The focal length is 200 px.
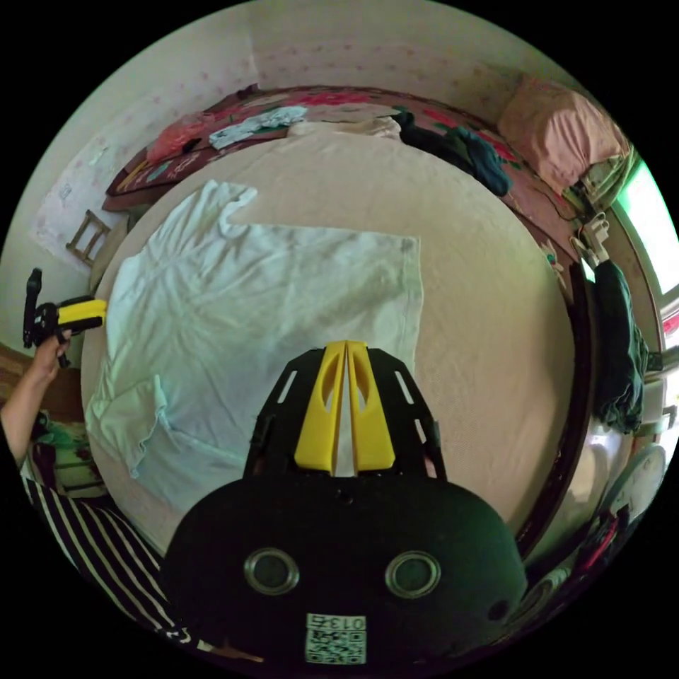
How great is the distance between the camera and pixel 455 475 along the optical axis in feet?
0.616

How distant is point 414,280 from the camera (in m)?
0.240

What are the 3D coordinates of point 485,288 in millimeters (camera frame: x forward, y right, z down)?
(238, 209, -83)

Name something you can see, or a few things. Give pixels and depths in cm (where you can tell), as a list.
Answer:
- pink pillow [558,131]
- shirt [269,305]: 23.4 cm

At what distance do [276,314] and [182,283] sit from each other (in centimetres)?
18.5

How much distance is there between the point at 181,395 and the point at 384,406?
274 millimetres

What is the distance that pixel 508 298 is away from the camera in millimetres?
235

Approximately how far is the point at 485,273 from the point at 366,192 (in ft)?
0.776

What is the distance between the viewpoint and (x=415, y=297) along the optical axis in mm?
235

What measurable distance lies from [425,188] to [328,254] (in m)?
0.248

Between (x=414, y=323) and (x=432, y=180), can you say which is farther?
(x=432, y=180)

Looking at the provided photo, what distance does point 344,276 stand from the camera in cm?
24.2

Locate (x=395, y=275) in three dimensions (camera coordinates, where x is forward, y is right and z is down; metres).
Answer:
(0.242, 0.069, -0.090)

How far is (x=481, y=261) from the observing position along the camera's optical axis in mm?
248

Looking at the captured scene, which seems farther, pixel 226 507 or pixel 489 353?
pixel 489 353

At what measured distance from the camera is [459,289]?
0.237m

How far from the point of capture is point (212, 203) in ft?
0.947
